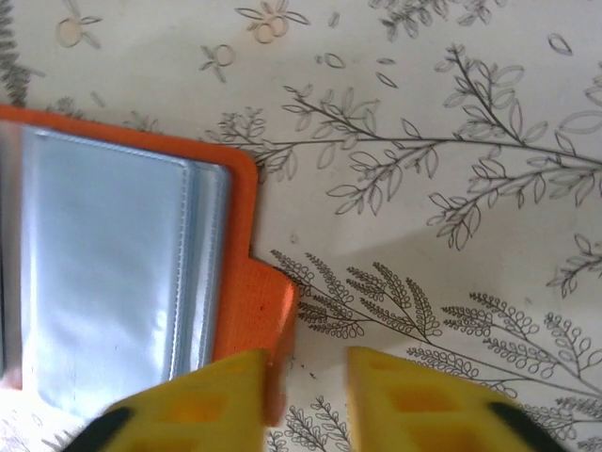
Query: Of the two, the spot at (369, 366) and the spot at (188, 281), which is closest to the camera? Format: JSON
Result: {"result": "spot at (369, 366)"}
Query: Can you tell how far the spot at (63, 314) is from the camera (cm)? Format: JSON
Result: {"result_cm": 11.9}
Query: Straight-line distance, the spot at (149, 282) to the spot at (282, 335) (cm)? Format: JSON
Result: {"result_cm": 4.2}
